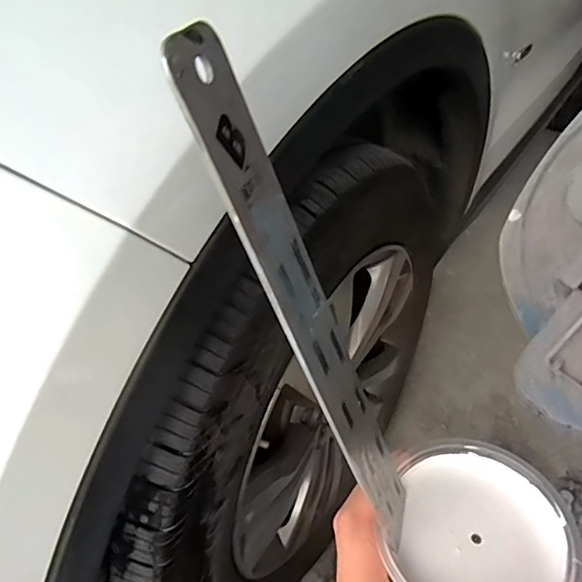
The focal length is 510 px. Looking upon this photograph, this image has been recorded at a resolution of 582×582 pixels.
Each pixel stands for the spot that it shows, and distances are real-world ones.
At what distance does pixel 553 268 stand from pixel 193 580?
0.445m

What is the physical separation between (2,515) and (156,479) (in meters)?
0.190

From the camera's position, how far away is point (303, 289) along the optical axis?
0.170 meters

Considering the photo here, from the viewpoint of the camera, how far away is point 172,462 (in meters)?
0.427

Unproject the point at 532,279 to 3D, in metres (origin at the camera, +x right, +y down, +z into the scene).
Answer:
(0.092, -0.004, 0.196)

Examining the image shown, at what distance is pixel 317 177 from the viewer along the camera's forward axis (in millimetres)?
515

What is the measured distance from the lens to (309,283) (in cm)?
17.5

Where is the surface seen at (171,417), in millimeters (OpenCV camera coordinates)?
(-99, 105, 425)

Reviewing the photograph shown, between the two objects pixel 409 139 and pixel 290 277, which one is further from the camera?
pixel 409 139

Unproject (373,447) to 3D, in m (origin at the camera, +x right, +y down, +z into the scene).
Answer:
(0.035, 0.065, 0.214)

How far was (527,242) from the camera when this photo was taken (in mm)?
195

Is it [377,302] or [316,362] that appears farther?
[377,302]

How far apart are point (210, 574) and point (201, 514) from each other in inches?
3.60

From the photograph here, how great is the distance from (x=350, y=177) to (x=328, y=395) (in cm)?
38.9

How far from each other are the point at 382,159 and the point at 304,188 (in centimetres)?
16.4

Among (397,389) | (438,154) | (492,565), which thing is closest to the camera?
(492,565)

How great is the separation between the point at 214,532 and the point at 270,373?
158mm

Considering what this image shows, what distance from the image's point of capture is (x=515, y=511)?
239 mm

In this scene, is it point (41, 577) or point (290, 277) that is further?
point (41, 577)

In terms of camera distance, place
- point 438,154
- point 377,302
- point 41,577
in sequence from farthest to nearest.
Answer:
1. point 438,154
2. point 377,302
3. point 41,577

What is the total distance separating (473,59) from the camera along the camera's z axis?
1.941ft

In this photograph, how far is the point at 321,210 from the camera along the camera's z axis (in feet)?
1.612

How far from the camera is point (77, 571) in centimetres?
31.6
